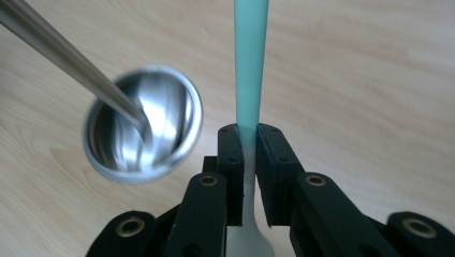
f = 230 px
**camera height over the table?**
The camera is at 234 mm.

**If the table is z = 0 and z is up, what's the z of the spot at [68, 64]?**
It's 115 mm up.

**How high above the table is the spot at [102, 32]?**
It's 0 mm up.

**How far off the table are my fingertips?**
The drop is 127 mm.

